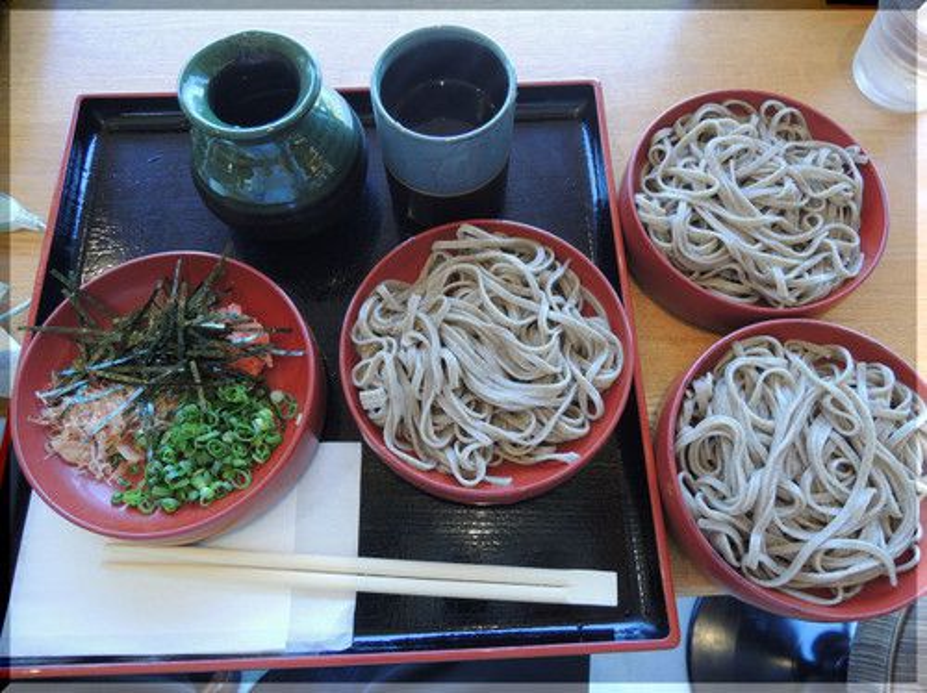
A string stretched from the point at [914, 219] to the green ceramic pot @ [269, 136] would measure 30.8 centimeters.
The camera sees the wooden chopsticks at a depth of 39.2 centimeters.
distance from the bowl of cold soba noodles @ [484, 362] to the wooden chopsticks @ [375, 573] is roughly 9.8 centimeters
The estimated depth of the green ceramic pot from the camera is 37.7 centimeters.
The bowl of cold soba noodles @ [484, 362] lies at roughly 41.4 centimeters from the camera.
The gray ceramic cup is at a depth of 43.6 centimeters.
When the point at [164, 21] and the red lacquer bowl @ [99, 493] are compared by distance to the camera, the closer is the red lacquer bowl @ [99, 493].
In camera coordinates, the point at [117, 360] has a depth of 40.7 centimeters.
